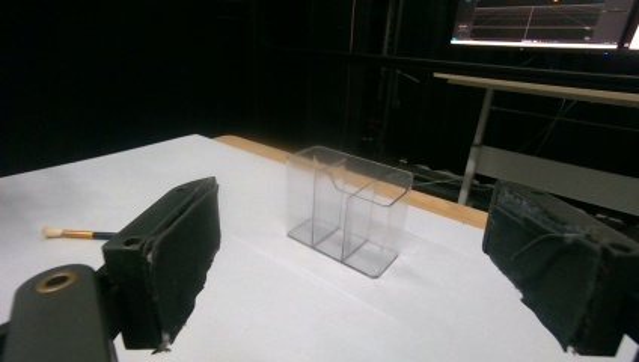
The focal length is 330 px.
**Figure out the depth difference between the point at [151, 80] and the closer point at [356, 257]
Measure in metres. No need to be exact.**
0.91

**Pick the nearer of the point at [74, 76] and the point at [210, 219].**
point at [210, 219]

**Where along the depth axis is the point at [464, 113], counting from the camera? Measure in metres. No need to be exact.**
2.01

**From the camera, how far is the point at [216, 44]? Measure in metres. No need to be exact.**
1.46

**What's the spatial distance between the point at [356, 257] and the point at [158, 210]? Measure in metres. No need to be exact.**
0.29

